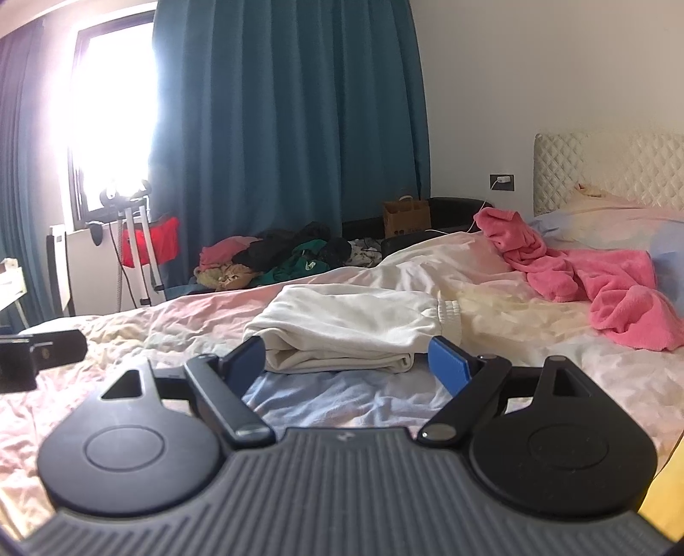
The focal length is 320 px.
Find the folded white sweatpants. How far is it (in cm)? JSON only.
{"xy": [351, 329], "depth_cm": 53.3}
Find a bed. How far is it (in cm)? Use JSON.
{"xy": [128, 342], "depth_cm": 58.8}
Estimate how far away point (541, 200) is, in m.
1.178
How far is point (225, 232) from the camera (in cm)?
172.5
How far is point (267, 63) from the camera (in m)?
1.568
